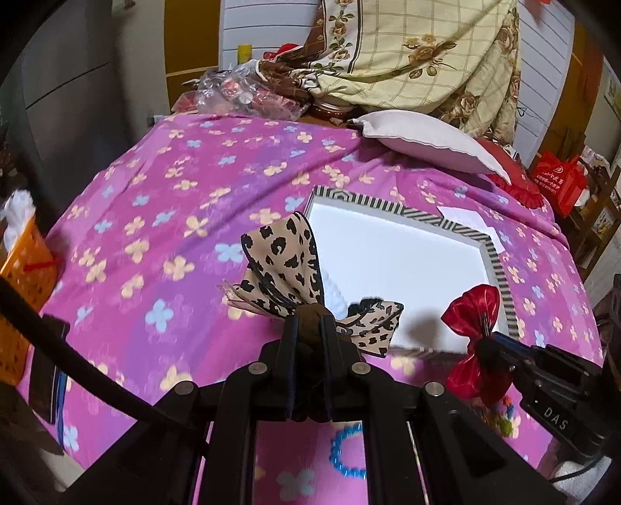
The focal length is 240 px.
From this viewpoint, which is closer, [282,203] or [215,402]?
[215,402]

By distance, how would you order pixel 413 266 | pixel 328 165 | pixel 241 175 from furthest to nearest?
pixel 328 165
pixel 241 175
pixel 413 266

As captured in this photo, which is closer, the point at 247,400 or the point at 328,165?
the point at 247,400

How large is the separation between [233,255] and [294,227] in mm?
200

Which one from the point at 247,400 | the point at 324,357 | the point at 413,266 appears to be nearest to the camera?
the point at 247,400

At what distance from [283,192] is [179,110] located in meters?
0.703

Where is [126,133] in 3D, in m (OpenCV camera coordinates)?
(-1.177, -0.817, 1.016)

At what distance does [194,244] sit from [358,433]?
307 mm

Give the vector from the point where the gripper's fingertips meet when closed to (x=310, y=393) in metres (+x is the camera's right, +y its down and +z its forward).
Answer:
(0.000, 0.028, -0.029)

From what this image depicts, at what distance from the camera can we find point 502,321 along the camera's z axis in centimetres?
26.5

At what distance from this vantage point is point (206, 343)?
9.03 inches

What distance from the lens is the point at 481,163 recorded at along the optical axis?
438 millimetres

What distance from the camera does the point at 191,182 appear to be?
0.399 meters

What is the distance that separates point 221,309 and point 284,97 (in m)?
0.758

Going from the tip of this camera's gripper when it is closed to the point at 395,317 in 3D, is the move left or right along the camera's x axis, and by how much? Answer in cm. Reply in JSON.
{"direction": "right", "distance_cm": 6.6}

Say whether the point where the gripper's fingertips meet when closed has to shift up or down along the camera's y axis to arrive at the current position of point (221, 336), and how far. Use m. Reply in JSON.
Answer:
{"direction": "down", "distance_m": 0.047}

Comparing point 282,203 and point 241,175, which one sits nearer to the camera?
point 282,203

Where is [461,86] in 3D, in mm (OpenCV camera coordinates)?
(598, -694, 613)

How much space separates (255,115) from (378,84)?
0.477 meters

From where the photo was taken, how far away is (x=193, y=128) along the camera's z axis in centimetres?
52.8

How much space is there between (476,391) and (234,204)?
0.376 meters

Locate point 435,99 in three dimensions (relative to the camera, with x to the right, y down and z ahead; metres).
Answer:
(0.440, -0.569, 0.614)

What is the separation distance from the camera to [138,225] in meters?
0.322

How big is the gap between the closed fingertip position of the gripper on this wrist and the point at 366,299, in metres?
0.152

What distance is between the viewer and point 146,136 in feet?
1.700

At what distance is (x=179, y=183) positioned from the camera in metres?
0.396

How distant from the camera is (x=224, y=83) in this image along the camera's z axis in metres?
0.666
